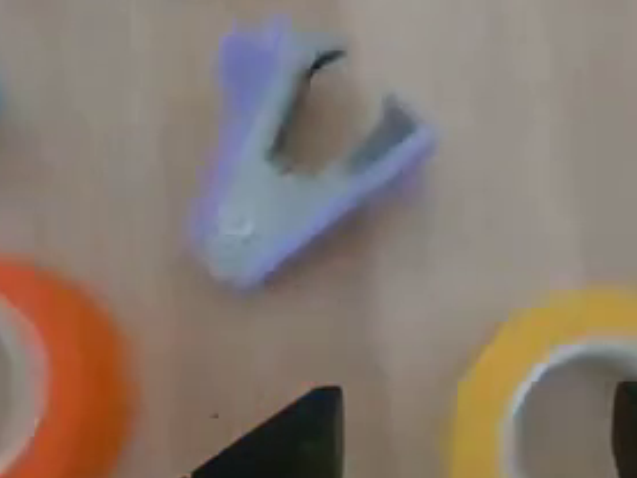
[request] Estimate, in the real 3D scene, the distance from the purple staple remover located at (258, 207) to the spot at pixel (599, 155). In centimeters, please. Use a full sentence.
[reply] The purple staple remover located at (258, 207) and the spot at pixel (599, 155) are 8.0 centimeters apart.
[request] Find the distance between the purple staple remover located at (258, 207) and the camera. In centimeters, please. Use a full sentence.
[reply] The purple staple remover located at (258, 207) sits 16.2 centimeters from the camera.
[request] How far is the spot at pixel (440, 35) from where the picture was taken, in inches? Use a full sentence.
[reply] The camera is separated from the spot at pixel (440, 35) by 7.2 inches.
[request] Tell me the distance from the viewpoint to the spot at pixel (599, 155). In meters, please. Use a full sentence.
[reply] Relative to the camera, the spot at pixel (599, 155) sits at a depth of 0.171 meters.
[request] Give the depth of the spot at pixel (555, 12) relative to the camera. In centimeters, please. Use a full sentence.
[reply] From the viewpoint of this photo, the spot at pixel (555, 12) is 18.0 centimeters away.
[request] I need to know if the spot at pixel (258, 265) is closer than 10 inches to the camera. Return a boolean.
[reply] true
